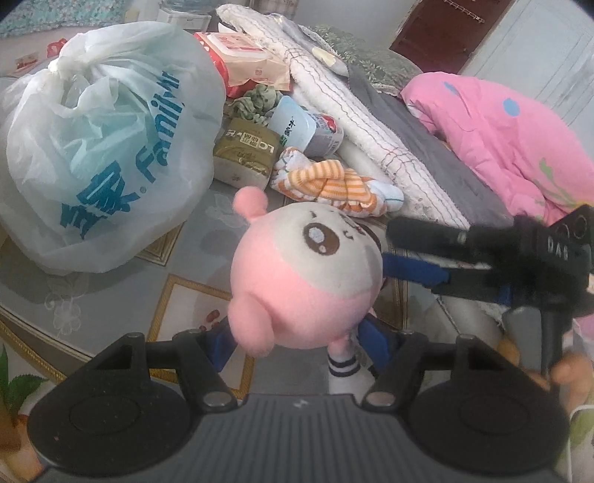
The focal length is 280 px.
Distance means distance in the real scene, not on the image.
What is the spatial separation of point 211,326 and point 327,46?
2.060ft

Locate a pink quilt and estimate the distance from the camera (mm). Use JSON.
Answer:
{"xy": [501, 141], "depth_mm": 472}

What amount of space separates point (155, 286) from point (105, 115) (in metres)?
0.108

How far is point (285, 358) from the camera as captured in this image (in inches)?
6.64

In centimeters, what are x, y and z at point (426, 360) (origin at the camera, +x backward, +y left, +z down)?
(-8.2, -4.3, 3.6)

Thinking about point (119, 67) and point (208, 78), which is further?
point (208, 78)

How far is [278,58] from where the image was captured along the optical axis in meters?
0.339

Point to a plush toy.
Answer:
[307, 275]

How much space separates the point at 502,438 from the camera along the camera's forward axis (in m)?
0.037

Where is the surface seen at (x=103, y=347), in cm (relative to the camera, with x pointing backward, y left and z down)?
(-12.3, 11.3, 5.4)

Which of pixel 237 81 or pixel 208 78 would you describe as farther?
pixel 237 81

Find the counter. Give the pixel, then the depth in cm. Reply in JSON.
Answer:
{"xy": [111, 297], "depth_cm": 14.1}

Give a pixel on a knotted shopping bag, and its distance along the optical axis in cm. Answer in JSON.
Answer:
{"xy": [104, 148], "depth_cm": 10.9}

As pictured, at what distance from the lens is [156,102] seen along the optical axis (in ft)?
0.429

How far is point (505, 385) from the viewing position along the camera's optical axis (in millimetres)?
55

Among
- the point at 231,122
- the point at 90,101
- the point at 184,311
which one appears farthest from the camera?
the point at 231,122

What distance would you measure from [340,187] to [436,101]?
1.408 ft

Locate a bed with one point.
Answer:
[426, 148]

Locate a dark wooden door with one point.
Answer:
[449,33]

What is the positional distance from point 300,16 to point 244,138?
75.85 inches

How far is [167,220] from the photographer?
146mm

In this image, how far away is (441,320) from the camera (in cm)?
24.4

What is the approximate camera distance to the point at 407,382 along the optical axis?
0.067 metres
